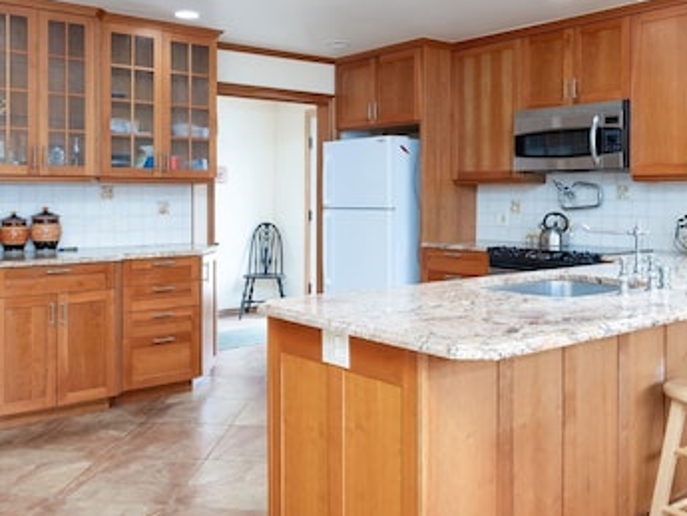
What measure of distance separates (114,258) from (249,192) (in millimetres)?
3389

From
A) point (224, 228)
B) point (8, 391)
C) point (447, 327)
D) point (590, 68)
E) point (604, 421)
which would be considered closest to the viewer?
point (447, 327)

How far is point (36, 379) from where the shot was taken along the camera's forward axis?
369cm

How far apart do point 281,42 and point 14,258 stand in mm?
2368

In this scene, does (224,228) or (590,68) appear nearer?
(590,68)

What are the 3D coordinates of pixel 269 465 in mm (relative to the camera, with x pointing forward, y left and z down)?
(2280, 240, 656)

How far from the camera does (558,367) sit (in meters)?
2.12

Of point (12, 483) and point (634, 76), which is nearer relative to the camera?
point (12, 483)

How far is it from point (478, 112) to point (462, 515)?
353cm

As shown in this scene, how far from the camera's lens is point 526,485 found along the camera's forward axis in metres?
2.06

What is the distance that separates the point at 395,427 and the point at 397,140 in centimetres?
329

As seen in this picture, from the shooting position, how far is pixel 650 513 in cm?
243

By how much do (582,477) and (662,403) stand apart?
479 mm

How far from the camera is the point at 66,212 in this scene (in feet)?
14.1

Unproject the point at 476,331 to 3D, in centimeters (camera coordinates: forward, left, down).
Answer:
(172, -32, 17)

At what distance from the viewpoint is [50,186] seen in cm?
420

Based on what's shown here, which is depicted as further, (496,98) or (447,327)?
(496,98)

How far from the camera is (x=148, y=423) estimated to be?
12.5 ft

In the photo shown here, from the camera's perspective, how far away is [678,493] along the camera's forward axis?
2.60 m

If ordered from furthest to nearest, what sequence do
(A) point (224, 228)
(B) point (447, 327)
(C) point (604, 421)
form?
(A) point (224, 228) > (C) point (604, 421) > (B) point (447, 327)

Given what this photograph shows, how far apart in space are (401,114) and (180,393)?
8.09 feet

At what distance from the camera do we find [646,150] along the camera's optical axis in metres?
4.07

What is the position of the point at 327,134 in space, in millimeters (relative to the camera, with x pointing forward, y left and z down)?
(5708, 139, -1026)
